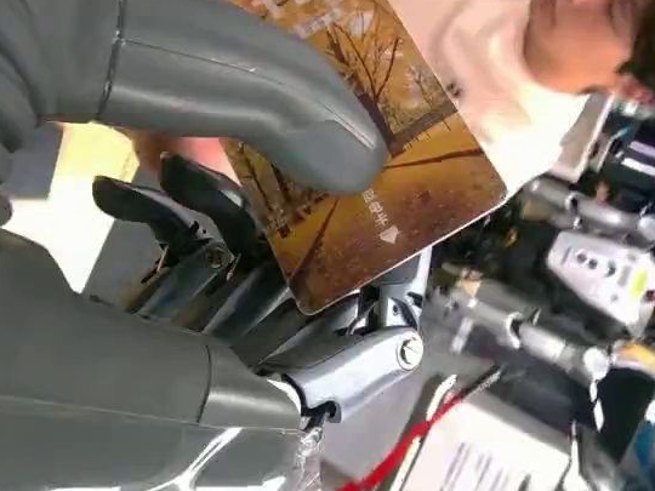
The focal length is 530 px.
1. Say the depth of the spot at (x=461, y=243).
The camera is 1992 mm from the spot at (x=461, y=243).
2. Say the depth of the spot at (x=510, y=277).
The camera is 1881 mm from the spot at (x=510, y=277).
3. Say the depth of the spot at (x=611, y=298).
The camera is 1684 mm from the spot at (x=611, y=298).
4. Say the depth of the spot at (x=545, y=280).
The camera is 1821 mm from the spot at (x=545, y=280).
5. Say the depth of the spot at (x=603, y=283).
The camera is 1700 mm from the spot at (x=603, y=283).
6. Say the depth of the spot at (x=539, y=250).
The camera is 1837 mm from the spot at (x=539, y=250).
